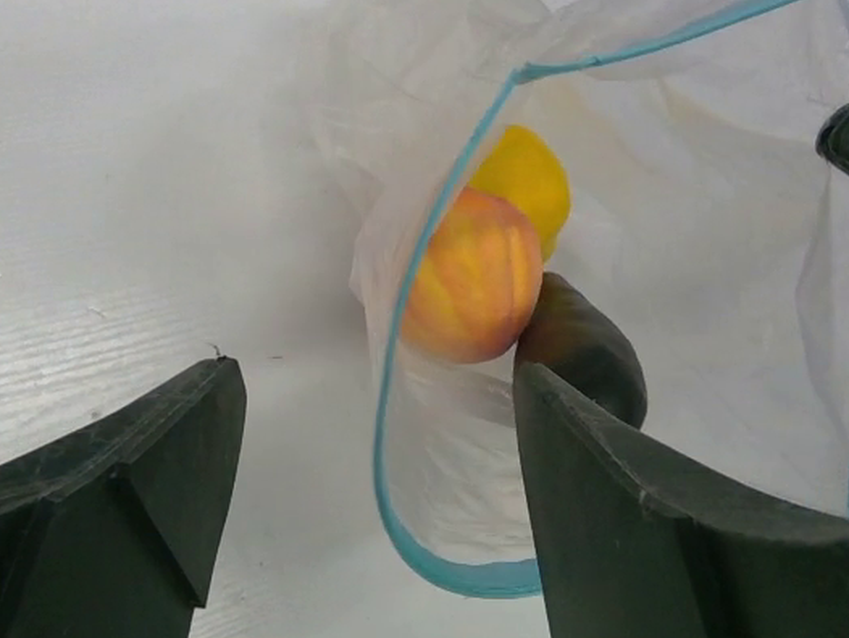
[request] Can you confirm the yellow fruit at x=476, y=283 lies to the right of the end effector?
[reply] Yes.
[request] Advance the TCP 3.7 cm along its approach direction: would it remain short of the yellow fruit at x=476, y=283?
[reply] Yes.
